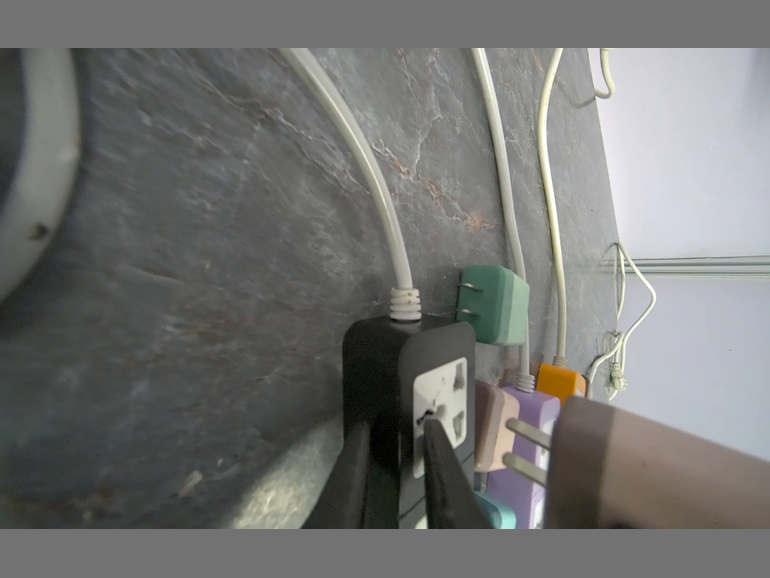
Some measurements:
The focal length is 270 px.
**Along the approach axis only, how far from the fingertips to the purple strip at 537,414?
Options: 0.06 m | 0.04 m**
0.06 m

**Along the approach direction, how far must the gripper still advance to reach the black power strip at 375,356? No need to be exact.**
0.01 m

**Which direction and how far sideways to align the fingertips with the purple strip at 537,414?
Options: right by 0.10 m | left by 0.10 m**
right by 0.10 m

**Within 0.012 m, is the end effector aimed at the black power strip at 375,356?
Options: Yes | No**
No

